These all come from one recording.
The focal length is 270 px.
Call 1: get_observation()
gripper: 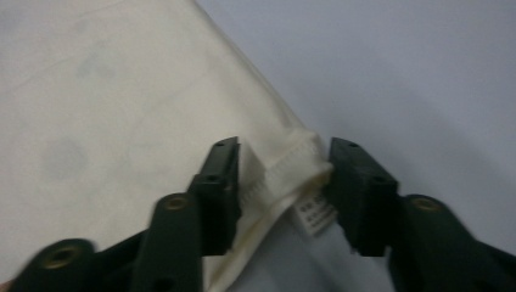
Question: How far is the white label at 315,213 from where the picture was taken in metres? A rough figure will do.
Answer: about 0.08 meters

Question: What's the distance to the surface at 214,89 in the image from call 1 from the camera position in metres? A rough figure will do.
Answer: about 0.13 meters

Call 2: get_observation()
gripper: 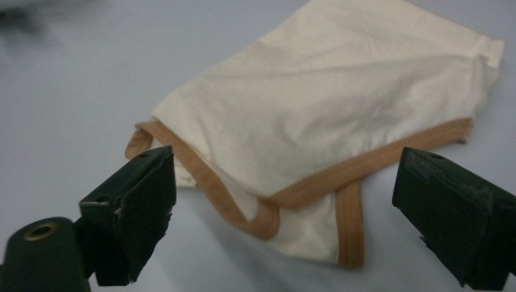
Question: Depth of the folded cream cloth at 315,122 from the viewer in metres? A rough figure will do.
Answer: about 0.18 meters

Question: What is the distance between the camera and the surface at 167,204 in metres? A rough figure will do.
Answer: about 0.09 meters

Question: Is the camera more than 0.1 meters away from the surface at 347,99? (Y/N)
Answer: Y

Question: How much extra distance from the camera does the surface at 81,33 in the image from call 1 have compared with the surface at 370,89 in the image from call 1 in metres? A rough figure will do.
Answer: about 0.03 meters

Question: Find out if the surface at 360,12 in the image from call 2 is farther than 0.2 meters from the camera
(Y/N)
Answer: Y

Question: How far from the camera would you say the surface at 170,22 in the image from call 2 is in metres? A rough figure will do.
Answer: about 0.28 meters

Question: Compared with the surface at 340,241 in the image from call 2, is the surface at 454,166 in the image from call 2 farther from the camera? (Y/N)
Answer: N

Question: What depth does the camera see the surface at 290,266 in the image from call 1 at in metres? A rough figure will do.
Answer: about 0.10 meters

